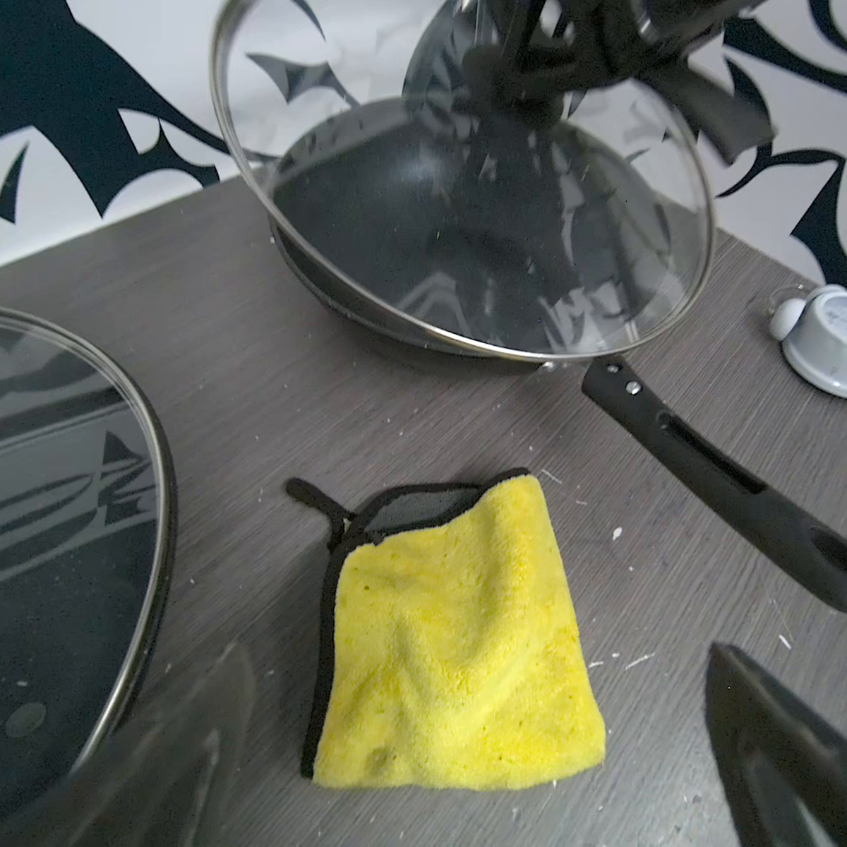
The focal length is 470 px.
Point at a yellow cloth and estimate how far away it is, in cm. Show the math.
Location: (452, 644)
Endpoints: (319, 638), (577, 625)
Size in pixels = sqrt((577 - 319)**2 + (638 - 625)**2) = 258 px
Real size ~ 13.7 cm
Depth = focal length * real size / size in pixels = 470 * 13.7 / 258 = 25.0 cm
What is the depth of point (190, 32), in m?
0.430
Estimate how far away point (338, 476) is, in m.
0.325
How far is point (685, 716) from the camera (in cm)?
26.9
